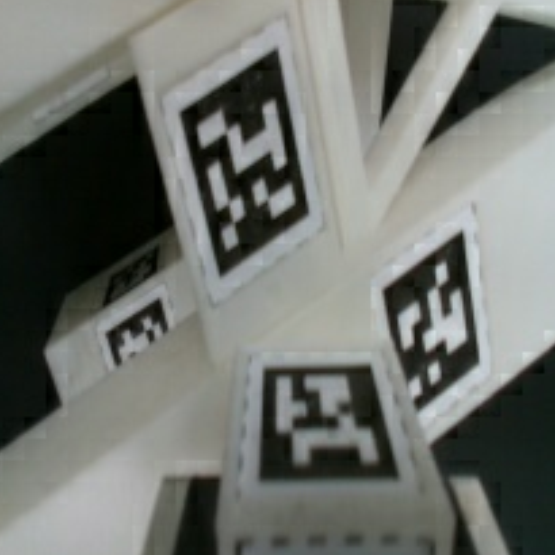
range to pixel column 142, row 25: 8 cm.
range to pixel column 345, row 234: 9 cm.
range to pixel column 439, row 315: 10 cm.
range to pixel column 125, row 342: 16 cm.
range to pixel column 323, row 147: 9 cm.
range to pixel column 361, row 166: 9 cm.
